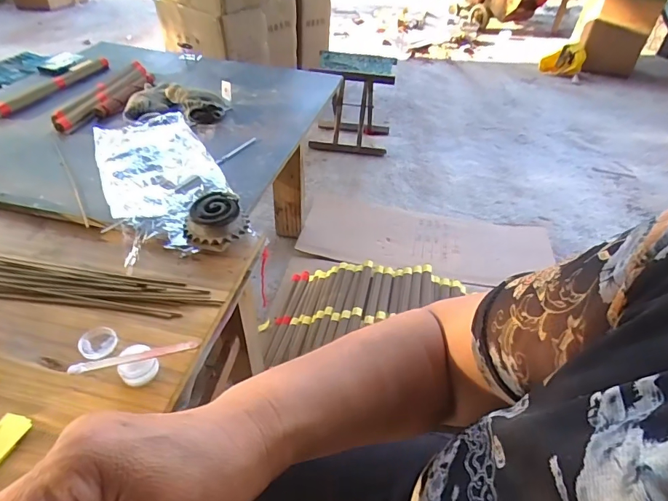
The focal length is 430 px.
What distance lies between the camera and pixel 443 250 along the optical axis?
4.029 ft

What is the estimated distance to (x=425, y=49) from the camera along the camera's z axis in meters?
2.575

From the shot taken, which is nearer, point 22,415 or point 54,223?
point 22,415

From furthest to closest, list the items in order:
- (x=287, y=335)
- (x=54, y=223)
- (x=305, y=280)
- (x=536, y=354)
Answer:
(x=305, y=280), (x=287, y=335), (x=54, y=223), (x=536, y=354)

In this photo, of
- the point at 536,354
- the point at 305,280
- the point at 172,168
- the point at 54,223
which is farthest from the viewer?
the point at 305,280

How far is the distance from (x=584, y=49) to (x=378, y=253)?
2.051 meters

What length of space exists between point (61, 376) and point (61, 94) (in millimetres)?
778

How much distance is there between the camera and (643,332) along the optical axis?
0.588 ft

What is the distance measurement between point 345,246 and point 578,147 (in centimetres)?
117.1

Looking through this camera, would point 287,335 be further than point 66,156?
Yes

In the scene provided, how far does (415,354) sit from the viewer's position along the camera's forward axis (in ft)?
0.929

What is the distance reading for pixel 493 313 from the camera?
0.891 feet

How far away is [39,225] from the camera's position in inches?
24.38

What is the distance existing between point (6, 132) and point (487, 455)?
0.969 m

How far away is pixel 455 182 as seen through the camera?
1.531 meters

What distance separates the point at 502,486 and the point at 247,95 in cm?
93.2

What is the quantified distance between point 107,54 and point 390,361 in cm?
125.3

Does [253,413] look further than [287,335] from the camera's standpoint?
No

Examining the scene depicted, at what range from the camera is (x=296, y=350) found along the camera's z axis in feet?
2.939

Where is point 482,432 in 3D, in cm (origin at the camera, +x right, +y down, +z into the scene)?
(8.4, 10.3, 24.0)

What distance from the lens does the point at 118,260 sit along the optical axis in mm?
564

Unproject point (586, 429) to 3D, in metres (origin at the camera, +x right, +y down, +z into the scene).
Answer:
(0.100, 0.070, 0.168)

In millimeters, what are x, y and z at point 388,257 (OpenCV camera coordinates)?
(157, 20, 1220)
